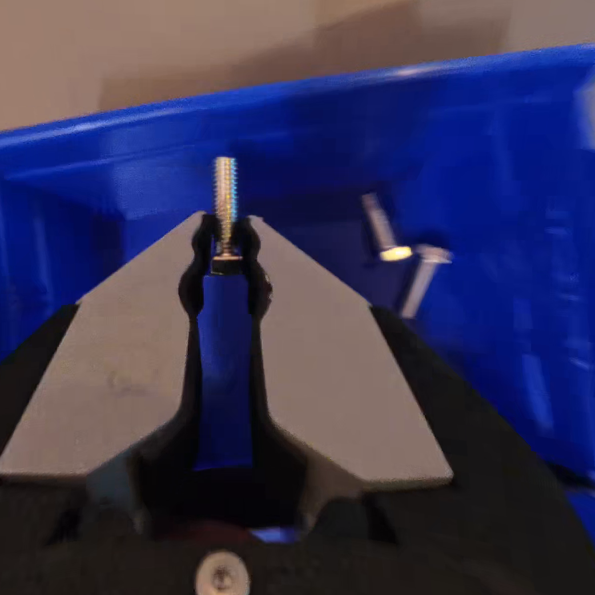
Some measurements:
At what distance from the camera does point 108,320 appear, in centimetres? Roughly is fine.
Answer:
approximately 9 cm
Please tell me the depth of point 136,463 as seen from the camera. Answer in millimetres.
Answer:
approximately 66 mm
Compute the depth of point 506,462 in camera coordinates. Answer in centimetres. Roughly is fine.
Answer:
approximately 7 cm
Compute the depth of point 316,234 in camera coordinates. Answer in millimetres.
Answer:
approximately 244 mm
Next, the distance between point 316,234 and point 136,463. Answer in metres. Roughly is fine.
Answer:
approximately 0.19 m
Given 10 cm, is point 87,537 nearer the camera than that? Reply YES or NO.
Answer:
YES
